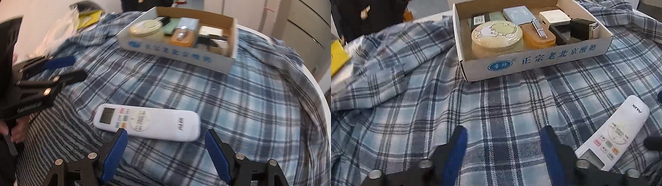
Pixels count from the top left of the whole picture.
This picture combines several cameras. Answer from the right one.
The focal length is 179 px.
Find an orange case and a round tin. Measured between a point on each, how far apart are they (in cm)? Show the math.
Orange case: pixel (537, 37), depth ≈ 26.7 cm
Round tin: pixel (497, 35), depth ≈ 22.3 cm
Gap across the image ≈ 6.2 cm
Depth gap = 26.7 - 22.3 = 4.4 cm
Distance = √(gap across the image² + depth gap²) = √(6.2² + 4.4²) = 7.6 cm
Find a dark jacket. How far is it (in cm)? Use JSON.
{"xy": [365, 0], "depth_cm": 90.5}
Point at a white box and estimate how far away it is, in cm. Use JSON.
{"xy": [555, 16], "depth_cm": 30.9}
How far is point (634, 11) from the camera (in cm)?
42.2
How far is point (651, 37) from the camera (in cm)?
29.4
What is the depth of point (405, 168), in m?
0.16
